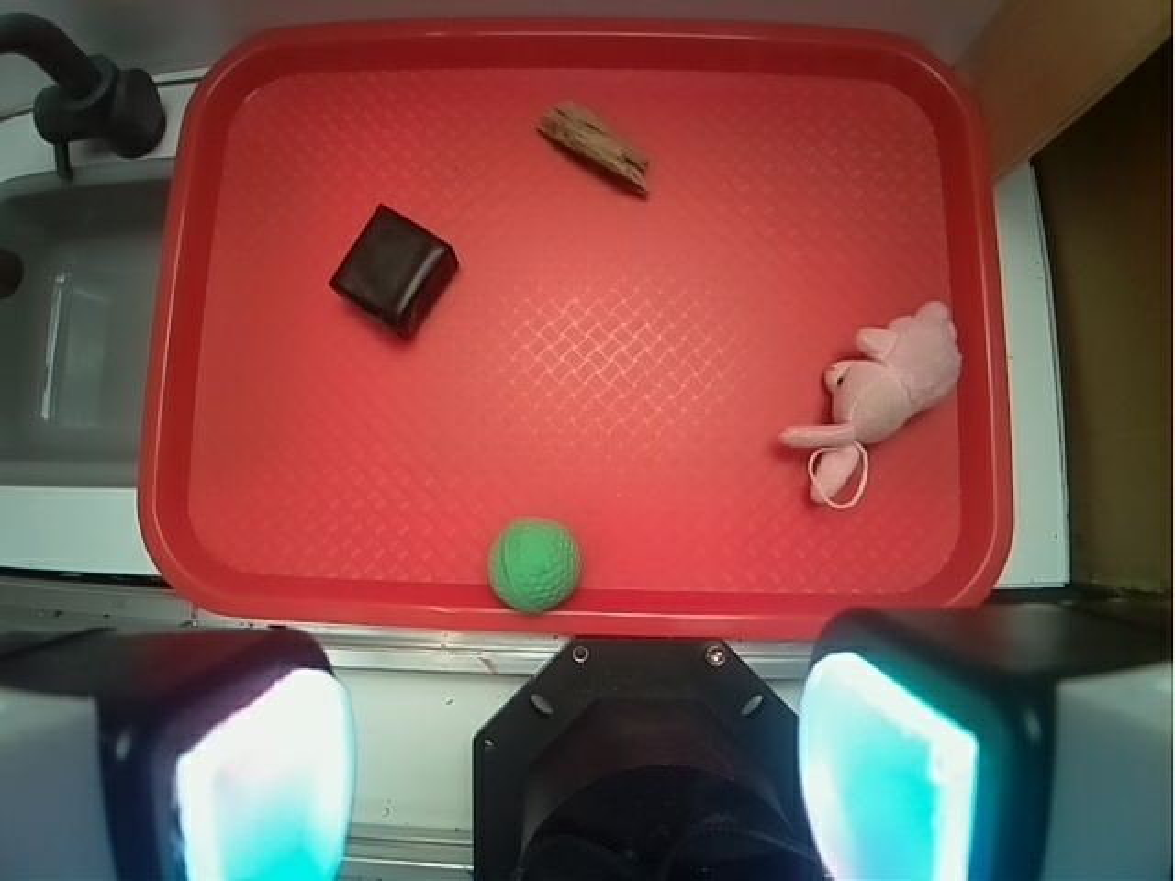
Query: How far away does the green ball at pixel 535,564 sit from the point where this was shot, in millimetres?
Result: Around 262 mm.
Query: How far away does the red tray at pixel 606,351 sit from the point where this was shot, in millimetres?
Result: Around 301 mm.
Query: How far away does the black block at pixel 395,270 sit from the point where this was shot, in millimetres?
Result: Around 283 mm.
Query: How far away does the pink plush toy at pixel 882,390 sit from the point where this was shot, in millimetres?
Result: Around 274 mm.
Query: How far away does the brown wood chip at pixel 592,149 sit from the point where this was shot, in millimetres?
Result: Around 301 mm.
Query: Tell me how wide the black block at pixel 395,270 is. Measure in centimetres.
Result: About 4.6 cm, judging by the image.
